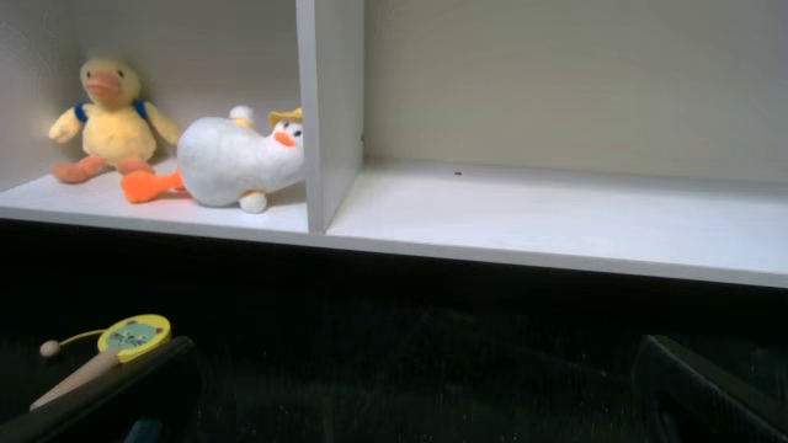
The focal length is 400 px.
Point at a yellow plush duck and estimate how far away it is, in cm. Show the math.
Pixel: (118, 142)
Endpoints: (109, 59), (116, 167)
Apparent size = √((116 - 109)² + (167 - 59)²) = 108 px
True size ≈ 10.7 cm
Depth = focal length · true size / apparent size = 400 · 10.7 / 108 = 39.6 cm
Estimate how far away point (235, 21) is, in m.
0.41
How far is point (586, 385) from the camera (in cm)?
30.5
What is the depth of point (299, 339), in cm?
33.9
